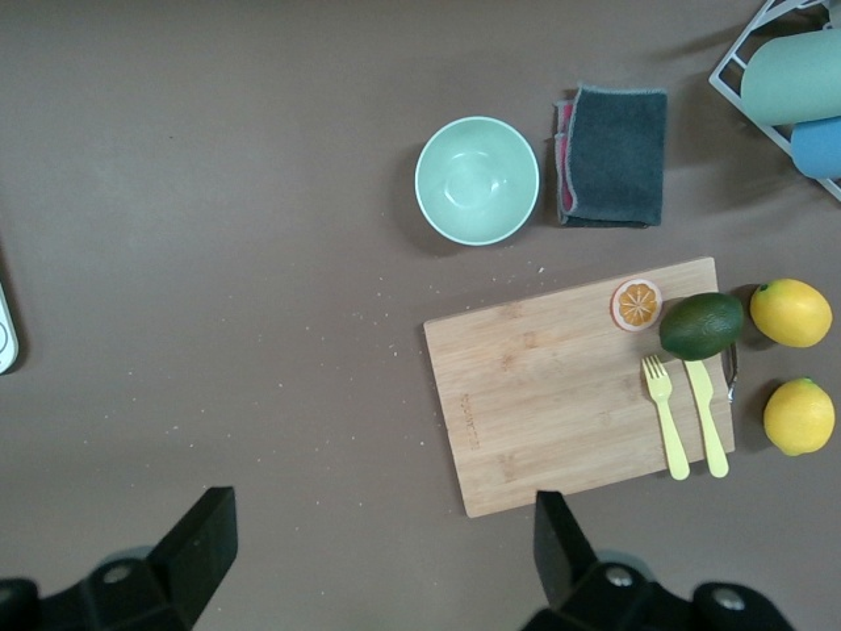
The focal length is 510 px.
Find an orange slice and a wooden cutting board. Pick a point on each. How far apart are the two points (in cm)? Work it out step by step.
Orange slice: pixel (637, 299), depth ≈ 55.4 cm
Wooden cutting board: pixel (547, 406), depth ≈ 57.3 cm
Gap across the image ≈ 15.4 cm
Depth gap = 57.3 - 55.4 = 1.9 cm
Distance = sqrt(gap across the image^2 + depth gap^2) = sqrt(15.4^2 + 1.9^2) = 15.5 cm
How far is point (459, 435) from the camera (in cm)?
57.2
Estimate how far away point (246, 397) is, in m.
0.563
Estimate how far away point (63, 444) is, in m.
0.559
